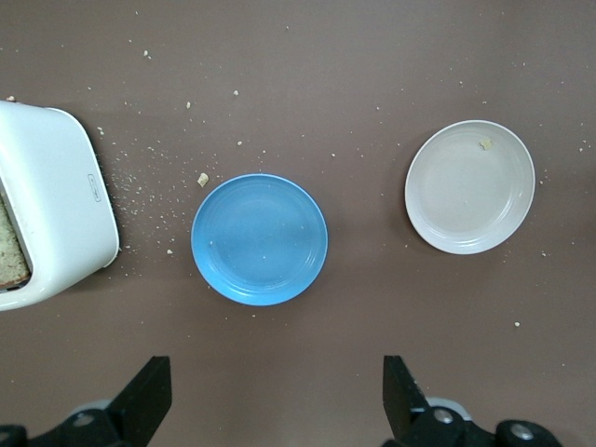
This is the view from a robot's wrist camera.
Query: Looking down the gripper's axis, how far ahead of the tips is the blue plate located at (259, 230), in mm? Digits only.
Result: 381
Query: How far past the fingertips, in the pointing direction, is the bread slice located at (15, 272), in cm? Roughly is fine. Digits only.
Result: 20
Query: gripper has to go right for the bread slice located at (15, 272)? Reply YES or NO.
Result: NO
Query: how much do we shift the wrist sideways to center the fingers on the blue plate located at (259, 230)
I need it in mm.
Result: 53 to the left
